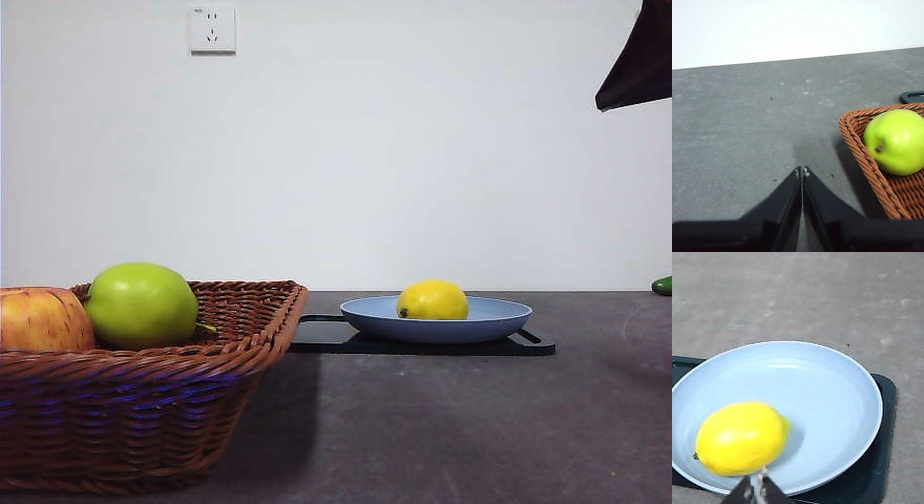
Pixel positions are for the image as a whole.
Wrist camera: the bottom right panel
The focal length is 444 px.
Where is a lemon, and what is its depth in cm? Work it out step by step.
Position in the image: (740, 440)
Endpoints: (696, 438), (787, 438)
Span in the image = 787 − 696 = 91 px
Physical span ≈ 7.1 cm
Distance from the camera = focal length × physical span ÷ span in the image = 444 × 7.1 ÷ 91 = 34.6 cm
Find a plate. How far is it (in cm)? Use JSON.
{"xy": [827, 398], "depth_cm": 41.7}
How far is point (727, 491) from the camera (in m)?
0.327
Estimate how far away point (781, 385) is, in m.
0.441
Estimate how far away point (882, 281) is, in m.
0.591
